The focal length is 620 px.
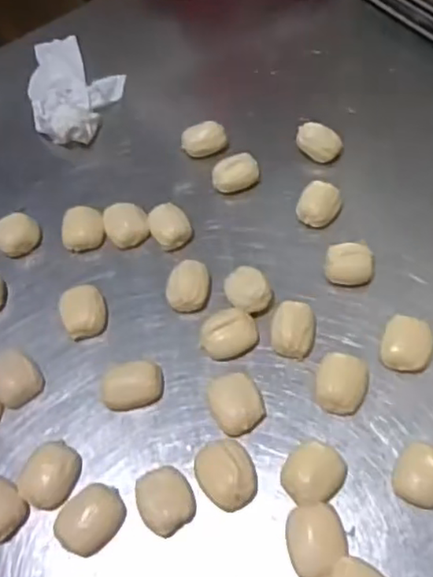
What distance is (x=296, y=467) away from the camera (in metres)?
0.58

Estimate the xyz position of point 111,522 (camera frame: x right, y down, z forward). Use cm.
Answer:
(-9.5, 21.2, 59.9)

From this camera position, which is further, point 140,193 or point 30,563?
point 140,193

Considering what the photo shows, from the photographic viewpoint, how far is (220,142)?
79.7 cm

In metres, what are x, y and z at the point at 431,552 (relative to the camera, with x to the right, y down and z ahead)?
(0.189, 0.229, 0.556)

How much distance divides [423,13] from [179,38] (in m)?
0.43

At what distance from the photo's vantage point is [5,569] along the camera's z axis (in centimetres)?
60.0

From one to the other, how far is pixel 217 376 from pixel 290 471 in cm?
11.8

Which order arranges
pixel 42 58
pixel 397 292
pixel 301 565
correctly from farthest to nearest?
pixel 42 58
pixel 397 292
pixel 301 565

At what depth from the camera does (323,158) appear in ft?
2.51

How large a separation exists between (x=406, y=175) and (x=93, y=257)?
393 mm

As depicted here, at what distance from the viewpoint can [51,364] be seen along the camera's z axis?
0.69 metres

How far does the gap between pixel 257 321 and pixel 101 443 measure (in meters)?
0.20

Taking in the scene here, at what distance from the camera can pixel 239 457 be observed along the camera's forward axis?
1.967ft

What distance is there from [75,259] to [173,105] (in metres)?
0.50

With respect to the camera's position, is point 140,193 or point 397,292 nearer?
point 397,292

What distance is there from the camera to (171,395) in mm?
660

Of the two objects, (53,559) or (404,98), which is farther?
(404,98)

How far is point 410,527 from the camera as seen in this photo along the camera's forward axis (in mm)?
568

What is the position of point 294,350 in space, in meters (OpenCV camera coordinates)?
(0.081, 0.061, 0.636)

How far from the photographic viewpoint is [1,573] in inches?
23.58

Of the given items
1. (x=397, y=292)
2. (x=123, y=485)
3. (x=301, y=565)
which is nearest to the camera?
(x=301, y=565)

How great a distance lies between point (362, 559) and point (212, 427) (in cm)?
18.2
